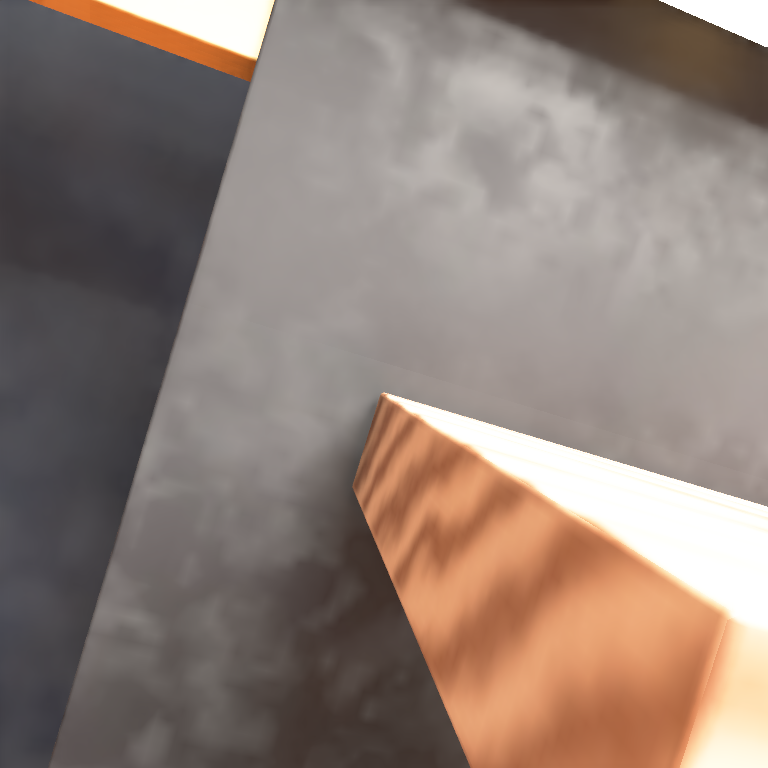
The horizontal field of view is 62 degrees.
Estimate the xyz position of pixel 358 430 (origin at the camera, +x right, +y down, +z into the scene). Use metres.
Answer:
(-0.012, 0.023, 0.310)

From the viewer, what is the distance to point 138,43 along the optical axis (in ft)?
1.625

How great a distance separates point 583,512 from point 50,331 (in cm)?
50.1

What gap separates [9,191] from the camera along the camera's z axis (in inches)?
19.27

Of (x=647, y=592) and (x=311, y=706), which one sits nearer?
(x=647, y=592)

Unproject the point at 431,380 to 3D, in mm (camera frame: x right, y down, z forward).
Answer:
(23, -2, 314)

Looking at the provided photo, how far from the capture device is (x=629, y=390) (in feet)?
1.081

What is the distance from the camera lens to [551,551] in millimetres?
103

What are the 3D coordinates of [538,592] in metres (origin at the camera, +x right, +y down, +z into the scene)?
(0.025, 0.034, 0.104)

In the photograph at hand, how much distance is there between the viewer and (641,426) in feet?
1.089

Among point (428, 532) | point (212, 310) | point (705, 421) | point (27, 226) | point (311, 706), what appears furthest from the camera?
point (27, 226)

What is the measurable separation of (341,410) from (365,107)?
14.3cm

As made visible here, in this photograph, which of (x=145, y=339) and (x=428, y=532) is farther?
(x=145, y=339)

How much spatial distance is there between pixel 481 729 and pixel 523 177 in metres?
0.265

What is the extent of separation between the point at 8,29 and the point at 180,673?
480 mm

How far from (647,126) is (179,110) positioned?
357 millimetres

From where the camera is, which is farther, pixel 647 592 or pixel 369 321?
pixel 369 321

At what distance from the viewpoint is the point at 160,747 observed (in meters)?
0.307

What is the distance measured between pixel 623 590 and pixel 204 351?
24.7 centimetres

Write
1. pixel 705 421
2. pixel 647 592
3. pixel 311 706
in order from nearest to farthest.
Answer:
1. pixel 647 592
2. pixel 311 706
3. pixel 705 421

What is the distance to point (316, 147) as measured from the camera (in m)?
0.297

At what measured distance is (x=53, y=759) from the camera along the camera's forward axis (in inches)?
11.82

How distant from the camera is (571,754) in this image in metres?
0.083
